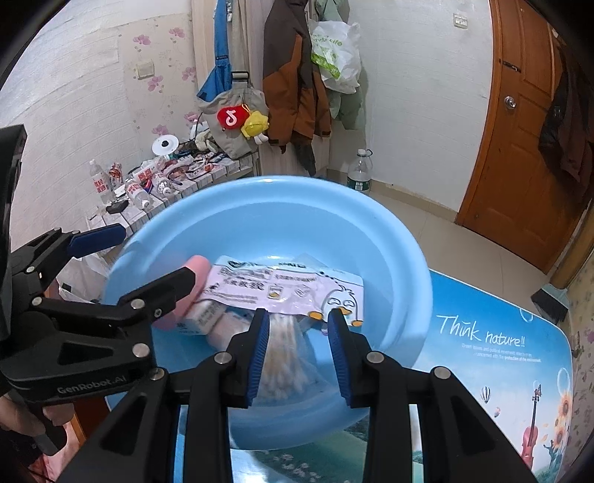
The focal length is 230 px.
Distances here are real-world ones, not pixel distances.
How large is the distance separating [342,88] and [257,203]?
931mm

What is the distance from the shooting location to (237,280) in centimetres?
20.1

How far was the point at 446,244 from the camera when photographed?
1.123m

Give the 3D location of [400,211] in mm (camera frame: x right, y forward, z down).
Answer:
(660, 1344, -278)

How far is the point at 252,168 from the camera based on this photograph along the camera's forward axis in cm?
99.8

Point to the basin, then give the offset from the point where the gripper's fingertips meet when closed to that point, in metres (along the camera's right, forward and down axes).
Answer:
[394, 242], offset (0.078, 0.045, -0.047)

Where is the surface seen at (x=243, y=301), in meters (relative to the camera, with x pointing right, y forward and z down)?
(-0.045, 0.184, 0.039)

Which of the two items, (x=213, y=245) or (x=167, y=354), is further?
(x=213, y=245)

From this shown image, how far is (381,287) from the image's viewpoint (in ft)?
0.583

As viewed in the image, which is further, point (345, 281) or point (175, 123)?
point (175, 123)

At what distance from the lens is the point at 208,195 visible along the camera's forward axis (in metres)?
0.241

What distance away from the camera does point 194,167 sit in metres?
0.843

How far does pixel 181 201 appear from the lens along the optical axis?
226 mm

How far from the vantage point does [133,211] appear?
667 mm

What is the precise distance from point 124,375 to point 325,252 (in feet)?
0.718

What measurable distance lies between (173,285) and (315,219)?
0.549 ft

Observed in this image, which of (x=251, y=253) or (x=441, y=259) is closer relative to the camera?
(x=251, y=253)

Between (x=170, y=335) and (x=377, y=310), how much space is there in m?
0.180
